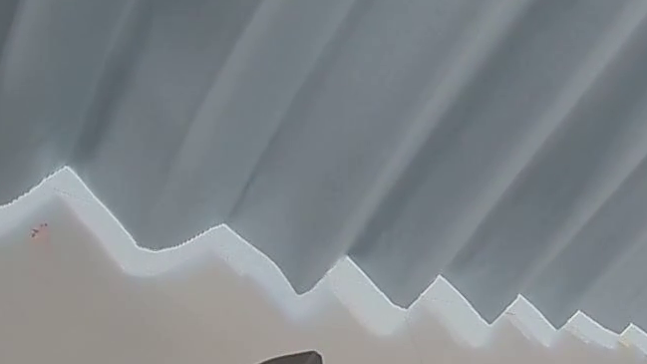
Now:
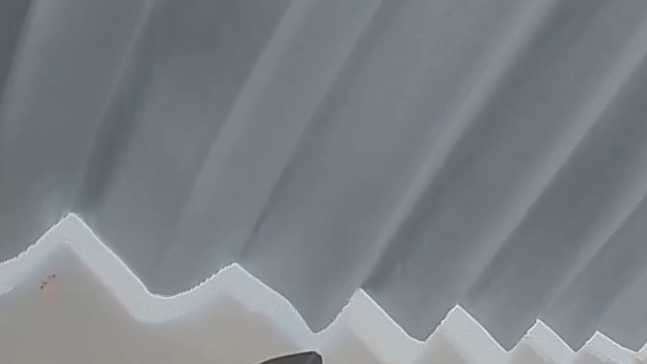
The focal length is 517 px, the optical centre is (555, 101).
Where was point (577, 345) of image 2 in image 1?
[559, 323]
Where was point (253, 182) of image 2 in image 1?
[244, 141]
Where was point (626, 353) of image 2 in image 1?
[608, 335]
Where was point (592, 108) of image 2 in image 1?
[578, 83]
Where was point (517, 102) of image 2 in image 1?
[505, 74]
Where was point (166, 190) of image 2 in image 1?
[159, 145]
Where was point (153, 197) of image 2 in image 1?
[145, 152]
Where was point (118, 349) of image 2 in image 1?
[104, 300]
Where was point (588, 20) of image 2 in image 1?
out of view
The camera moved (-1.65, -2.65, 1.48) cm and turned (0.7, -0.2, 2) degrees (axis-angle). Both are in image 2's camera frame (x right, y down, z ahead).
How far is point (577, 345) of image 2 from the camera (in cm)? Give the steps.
Match in image 1: (559, 323)
Lens distortion: too large to triangulate
Depth ≈ 100.2 cm
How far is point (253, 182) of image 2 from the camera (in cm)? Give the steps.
Match in image 1: (244, 141)
Lens distortion: too large to triangulate
Depth ≈ 55.2 cm
